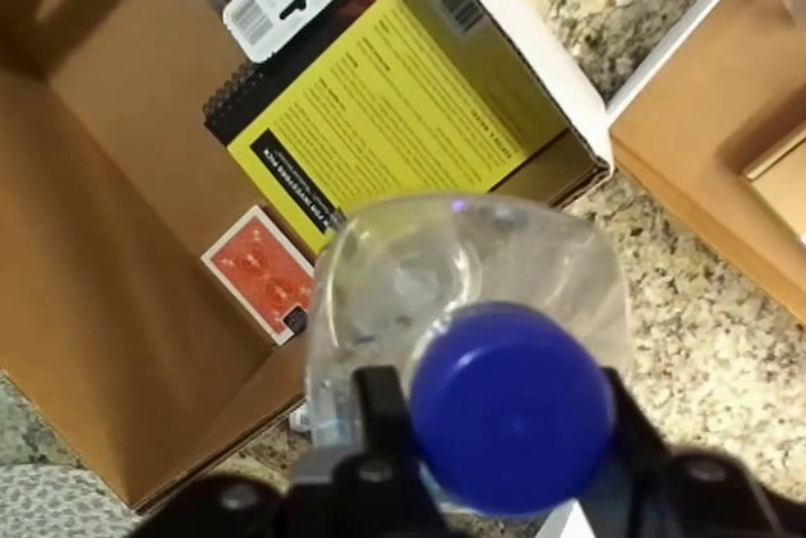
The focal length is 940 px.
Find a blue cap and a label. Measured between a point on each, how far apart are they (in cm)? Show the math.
Blue cap: at (507, 389), depth ≈ 14.8 cm
Label: at (417, 111), depth ≈ 60.8 cm
Gap in the image plane ≈ 16.3 cm
Depth gap = 60.8 − 14.8 = 46.0 cm
Distance = √(gap in the image plane² + depth gap²) = √(16.3² + 46.0²) = 48.8 cm
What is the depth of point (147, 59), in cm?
67.7
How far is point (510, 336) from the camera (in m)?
0.150
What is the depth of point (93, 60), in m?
0.689
